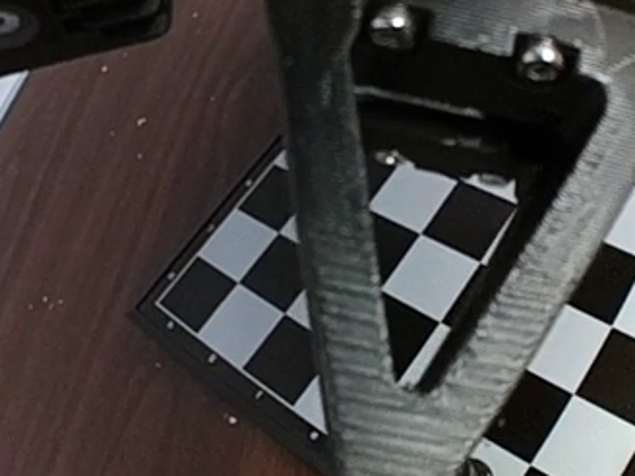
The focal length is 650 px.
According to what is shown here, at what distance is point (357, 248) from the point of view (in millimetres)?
85

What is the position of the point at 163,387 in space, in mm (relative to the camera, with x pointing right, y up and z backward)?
(-76, -75, -313)

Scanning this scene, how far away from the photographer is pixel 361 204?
85 millimetres

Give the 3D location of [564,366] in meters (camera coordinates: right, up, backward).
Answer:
(0.096, -0.051, -0.238)

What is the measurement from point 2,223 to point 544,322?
0.423 metres

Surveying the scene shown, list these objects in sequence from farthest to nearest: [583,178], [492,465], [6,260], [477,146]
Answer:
[6,260], [492,465], [477,146], [583,178]

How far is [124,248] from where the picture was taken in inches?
14.54

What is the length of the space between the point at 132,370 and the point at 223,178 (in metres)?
0.121

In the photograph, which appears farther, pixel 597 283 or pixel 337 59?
pixel 597 283

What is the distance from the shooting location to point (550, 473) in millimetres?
220

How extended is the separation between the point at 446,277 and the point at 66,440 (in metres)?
0.210

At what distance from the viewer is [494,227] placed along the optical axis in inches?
10.98

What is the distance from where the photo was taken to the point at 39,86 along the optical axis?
0.502 metres

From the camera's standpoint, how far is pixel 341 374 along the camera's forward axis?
8.4 centimetres

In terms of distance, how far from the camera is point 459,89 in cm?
9.2

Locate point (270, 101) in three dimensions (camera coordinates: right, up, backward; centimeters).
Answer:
(-2.9, 8.4, -39.2)

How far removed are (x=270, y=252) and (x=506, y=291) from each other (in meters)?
0.236

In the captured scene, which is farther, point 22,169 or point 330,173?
point 22,169

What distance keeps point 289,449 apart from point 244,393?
34mm

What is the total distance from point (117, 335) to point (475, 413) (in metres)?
0.289

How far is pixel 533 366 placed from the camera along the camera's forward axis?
0.243 m

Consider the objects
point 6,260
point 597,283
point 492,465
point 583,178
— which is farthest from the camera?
point 6,260

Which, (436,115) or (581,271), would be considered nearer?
(581,271)
